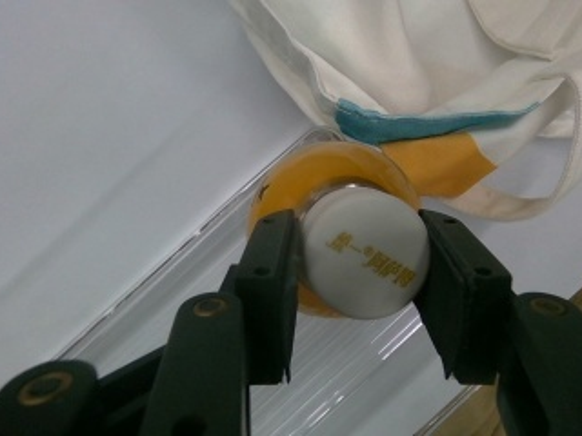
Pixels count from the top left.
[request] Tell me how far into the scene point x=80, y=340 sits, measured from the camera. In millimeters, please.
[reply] 264
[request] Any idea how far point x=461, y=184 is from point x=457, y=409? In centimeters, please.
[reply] 26.5
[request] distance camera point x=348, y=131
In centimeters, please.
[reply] 17.9
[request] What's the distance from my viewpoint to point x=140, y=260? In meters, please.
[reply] 0.260
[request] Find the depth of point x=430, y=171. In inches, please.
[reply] 7.2
